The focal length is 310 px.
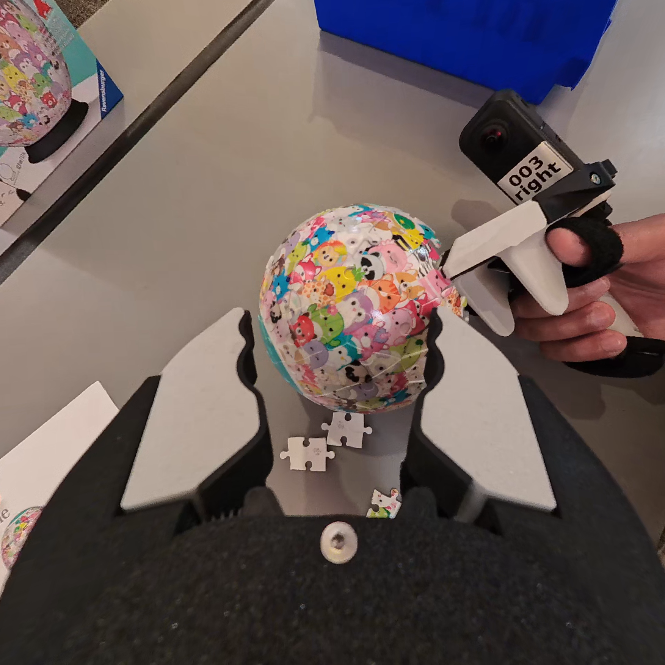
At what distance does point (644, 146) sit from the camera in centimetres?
28.9

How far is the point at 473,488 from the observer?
60 mm

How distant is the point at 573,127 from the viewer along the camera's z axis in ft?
0.98

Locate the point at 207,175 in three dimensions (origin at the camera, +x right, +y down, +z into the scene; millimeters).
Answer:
(-127, -161, 316)

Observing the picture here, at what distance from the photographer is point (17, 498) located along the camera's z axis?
0.832 ft

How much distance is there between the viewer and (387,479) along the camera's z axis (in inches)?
9.34

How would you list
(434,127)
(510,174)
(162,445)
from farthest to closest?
(434,127) → (510,174) → (162,445)

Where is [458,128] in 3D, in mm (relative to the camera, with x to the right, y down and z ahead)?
(131, -211, 309)

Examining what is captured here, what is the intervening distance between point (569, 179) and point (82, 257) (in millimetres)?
392

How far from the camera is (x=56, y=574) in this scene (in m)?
0.05

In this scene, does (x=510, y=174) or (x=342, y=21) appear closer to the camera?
(x=510, y=174)

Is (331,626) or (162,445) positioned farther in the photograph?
(162,445)

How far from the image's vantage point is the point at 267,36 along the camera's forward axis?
0.36 meters

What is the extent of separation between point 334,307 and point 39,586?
110mm

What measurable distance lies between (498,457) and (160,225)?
0.34 meters

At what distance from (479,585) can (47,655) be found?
0.06 metres

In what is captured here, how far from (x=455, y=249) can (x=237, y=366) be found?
0.12 m

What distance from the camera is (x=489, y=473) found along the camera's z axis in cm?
6.2

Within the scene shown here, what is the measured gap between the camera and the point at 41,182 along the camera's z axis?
32.5cm

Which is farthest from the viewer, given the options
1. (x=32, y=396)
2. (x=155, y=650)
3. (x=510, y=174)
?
(x=32, y=396)

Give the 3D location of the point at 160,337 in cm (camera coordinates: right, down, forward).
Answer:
(-15.2, 0.5, 27.9)

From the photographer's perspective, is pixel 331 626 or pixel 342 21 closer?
pixel 331 626

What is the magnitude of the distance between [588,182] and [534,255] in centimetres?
4.6
